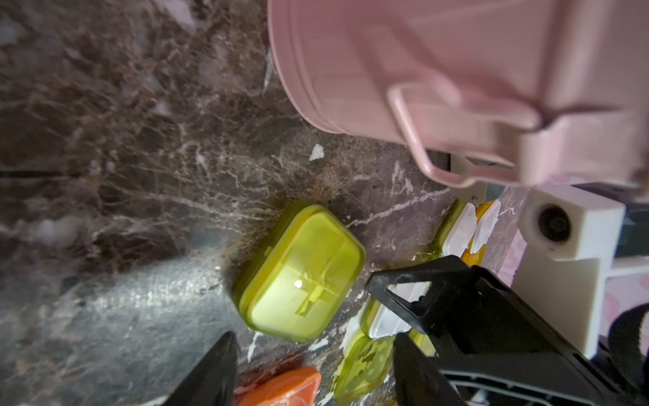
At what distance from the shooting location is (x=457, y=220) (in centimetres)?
29.4

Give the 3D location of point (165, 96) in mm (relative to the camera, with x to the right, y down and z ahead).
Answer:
(-57, -36, 86)

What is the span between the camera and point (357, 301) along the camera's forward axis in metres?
0.222

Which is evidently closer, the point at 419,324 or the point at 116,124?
the point at 116,124

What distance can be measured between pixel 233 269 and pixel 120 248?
0.163ft

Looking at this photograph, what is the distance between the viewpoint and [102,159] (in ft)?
0.260

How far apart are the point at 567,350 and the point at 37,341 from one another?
240mm

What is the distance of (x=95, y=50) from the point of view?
0.071 metres

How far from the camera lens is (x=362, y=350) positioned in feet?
0.844

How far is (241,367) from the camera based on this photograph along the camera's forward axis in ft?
0.494

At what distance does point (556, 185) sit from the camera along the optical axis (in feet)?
0.468

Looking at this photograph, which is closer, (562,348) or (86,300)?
(86,300)

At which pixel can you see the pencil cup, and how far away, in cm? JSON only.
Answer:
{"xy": [427, 65], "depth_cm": 5.9}

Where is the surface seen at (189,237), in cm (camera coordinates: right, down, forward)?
(-6.0, 1.4, 10.6)

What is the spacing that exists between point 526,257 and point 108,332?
23.6cm

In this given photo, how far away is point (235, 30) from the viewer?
3.71 inches

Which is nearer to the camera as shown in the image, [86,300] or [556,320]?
[86,300]

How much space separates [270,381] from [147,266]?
118mm
